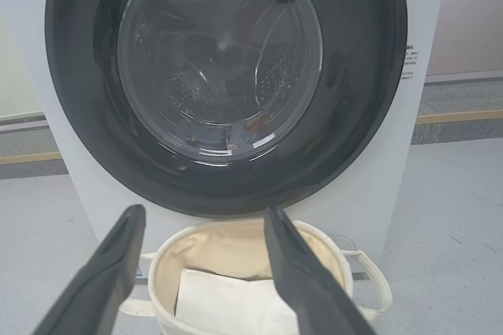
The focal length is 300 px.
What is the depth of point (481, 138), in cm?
109.2
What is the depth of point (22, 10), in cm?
40.4
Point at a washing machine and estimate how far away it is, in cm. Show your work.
Location: (228, 79)
Opposite edges: (45, 114), (416, 114)
Size in the image = 416 - 45 = 371 px
Actual size ≈ 59.6 cm
Depth = focal length × actual size / size in the image = 300 × 59.6 / 371 = 48.2 cm
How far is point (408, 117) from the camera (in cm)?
46.0
